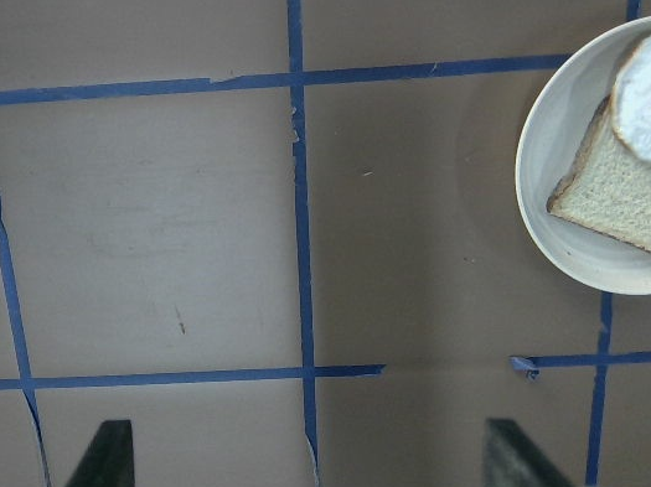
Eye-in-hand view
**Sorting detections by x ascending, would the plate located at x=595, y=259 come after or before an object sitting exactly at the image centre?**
After

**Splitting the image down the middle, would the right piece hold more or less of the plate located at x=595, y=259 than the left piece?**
More

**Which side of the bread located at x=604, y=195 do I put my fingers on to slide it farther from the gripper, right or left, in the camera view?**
Left

